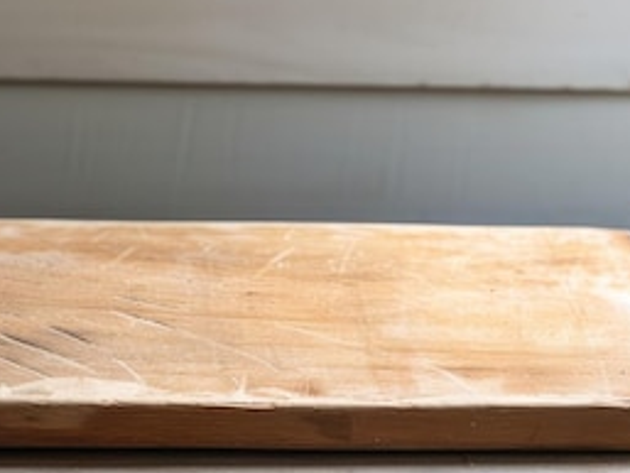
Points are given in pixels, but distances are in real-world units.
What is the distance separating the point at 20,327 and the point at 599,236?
32cm

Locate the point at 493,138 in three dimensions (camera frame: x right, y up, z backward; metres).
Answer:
(0.11, 0.06, -1.08)

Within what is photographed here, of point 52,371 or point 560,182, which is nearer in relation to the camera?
point 52,371

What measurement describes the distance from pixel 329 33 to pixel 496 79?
0.10 meters

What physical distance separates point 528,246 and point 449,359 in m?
0.17

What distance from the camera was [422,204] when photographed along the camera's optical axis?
110cm

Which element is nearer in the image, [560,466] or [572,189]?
[560,466]

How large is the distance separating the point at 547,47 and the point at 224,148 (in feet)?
0.66

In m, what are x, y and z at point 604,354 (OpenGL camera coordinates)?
(0.12, -0.05, -0.78)

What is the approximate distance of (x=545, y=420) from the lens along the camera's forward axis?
0.72 meters

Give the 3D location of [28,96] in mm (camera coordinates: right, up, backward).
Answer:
(-172, 84, -1053)

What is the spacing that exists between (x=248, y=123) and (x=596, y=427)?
405 mm

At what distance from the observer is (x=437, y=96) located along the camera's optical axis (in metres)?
1.07

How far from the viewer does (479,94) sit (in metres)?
1.07

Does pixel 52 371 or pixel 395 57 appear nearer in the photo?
pixel 52 371

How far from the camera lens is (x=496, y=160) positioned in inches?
42.8

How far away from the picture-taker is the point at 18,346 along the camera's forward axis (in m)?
0.77

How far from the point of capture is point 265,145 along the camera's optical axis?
1.07 meters

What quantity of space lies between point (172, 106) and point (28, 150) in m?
0.09

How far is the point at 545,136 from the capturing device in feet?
3.56

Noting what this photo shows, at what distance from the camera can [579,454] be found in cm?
73
